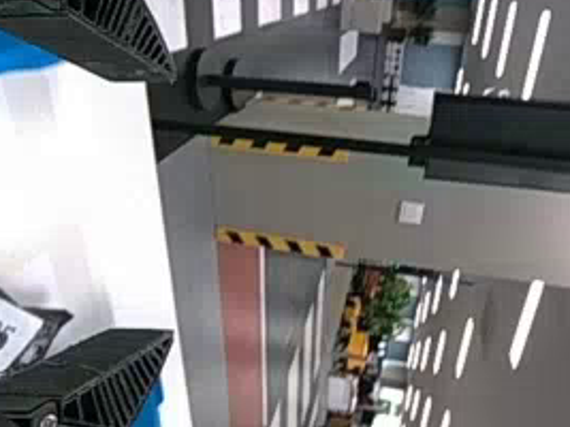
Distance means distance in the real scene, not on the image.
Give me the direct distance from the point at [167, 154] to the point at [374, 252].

1.27 metres

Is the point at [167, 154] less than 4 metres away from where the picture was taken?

yes

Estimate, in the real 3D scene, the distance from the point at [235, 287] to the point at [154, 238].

Around 2.88 metres, point to point.

